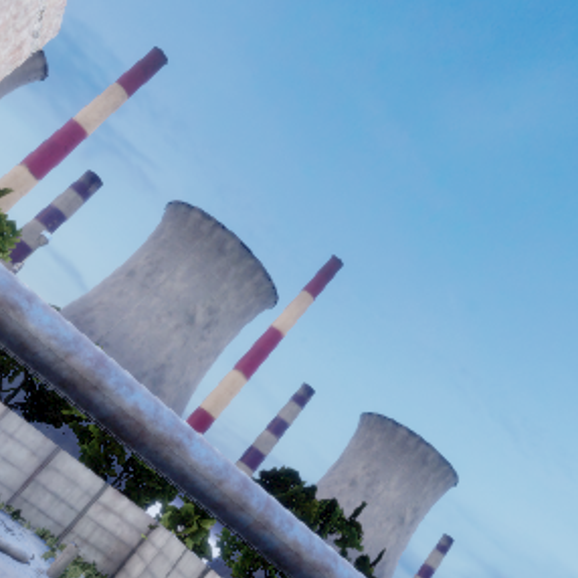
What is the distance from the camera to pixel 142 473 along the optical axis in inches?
1406

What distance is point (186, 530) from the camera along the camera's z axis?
3324 centimetres

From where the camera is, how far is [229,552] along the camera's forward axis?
92.6 feet

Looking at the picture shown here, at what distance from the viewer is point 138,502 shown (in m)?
35.7

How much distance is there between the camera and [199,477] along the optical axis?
683cm

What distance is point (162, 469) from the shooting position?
6.83m

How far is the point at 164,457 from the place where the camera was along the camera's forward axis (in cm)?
674

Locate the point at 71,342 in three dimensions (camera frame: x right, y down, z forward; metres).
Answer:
(-2.06, 0.61, 6.52)

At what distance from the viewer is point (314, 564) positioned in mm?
7235

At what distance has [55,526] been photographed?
102 ft
